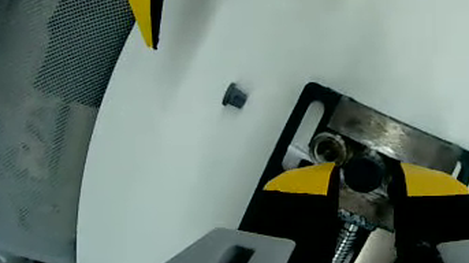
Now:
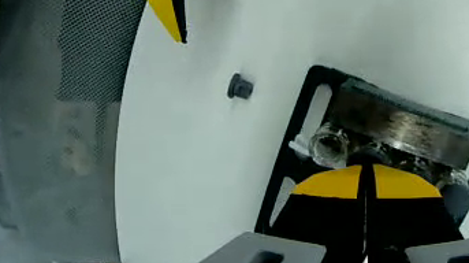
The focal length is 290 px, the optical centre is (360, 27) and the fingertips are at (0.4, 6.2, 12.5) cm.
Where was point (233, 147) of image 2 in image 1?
[221, 152]
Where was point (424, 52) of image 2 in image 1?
[405, 78]
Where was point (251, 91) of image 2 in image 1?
[245, 101]
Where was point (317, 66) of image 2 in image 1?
[313, 83]
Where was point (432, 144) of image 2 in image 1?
[422, 154]
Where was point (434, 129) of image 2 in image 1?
[424, 141]
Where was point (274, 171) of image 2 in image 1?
[263, 175]
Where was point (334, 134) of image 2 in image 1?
[334, 139]
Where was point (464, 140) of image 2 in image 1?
[451, 152]
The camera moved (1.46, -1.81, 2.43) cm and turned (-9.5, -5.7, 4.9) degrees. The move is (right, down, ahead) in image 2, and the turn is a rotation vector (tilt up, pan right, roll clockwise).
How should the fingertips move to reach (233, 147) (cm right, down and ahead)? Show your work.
Match in image 1: (221, 152)
Lens distortion: too large to triangulate
Depth by eye ≈ 19.2 cm
Right of the camera ≈ -9.6 cm
Down from the camera ≈ 9.1 cm
Offset = (right, down, depth) - fingertips = (-9.6, 9.1, 19.2) - (0.4, 6.2, 12.5) = (-10.0, 2.9, 6.7) cm
Between the fingers? no
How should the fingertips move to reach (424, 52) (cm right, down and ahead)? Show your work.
Match in image 1: (405, 78)
Lens distortion: small
With the camera's turn undone = (405, 78) rotated by (9.5, 5.7, -4.9) degrees = (436, 25)
Shift in y = 25 - 52 = -27 px
Pixels from centre = 25 - 27 = -2 px
Depth = (focal length * move down - pixels from centre * move ahead) / shift = (290 * (-1.81) - (-2) * 2.43) / (-27) = (-524.9 - (-4.86)) / (-27) = -520.04 / (-27) = 19.3 cm
Right of the camera = (x - centre x) * depth / focal length = (424 - 360) * 19.3 / 290 = 4.3 cm
Down from the camera = (y - centre y) * depth / focal length = (52 - 27) * 19.3 / 290 = 1.7 cm
Offset = (right, down, depth) - fingertips = (4.3, 1.7, 19.3) - (0.4, 6.2, 12.5) = (3.9, -4.5, 6.8) cm
Between the fingers? no
